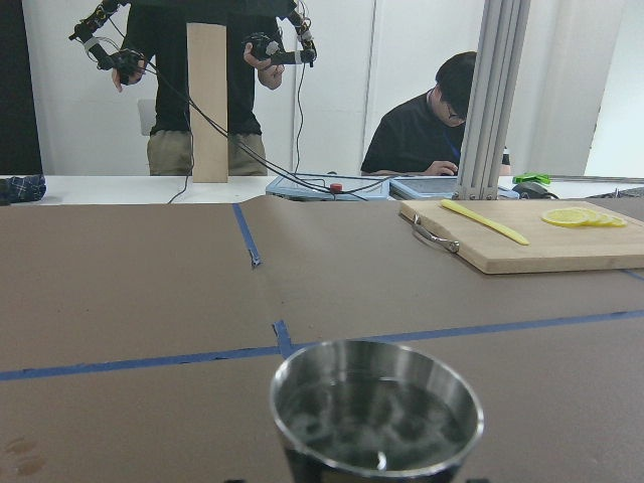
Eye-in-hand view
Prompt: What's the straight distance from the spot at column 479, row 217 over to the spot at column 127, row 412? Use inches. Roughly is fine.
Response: ~19 inches.

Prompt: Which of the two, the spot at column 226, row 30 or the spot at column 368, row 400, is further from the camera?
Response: The spot at column 226, row 30.

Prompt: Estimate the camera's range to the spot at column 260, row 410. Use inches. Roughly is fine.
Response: ~11 inches.

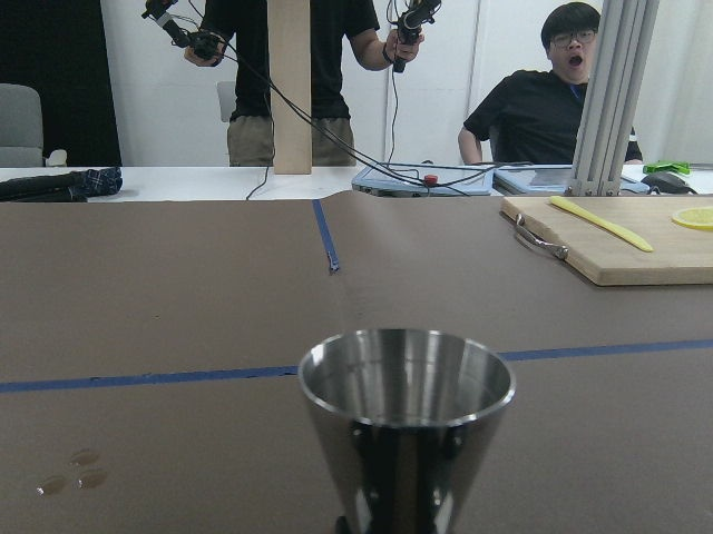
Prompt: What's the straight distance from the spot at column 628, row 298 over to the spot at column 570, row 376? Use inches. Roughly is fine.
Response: ~6 inches.

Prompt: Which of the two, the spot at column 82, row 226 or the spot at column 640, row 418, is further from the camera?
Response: The spot at column 82, row 226.

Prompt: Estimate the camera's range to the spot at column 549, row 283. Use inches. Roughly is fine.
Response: ~19 inches.

